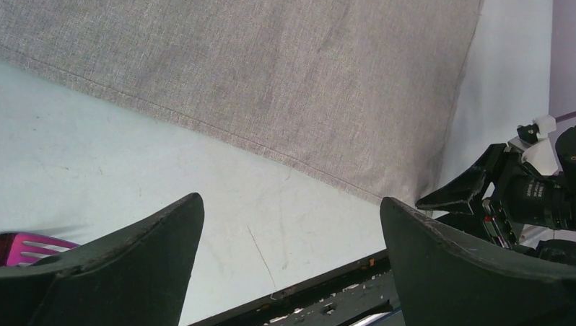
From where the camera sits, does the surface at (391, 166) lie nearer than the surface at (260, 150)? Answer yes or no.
no
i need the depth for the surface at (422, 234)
roughly 10.0 cm
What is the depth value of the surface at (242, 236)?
roughly 28.4 cm
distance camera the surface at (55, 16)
roughly 20.4 cm
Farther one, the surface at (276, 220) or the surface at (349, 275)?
the surface at (349, 275)
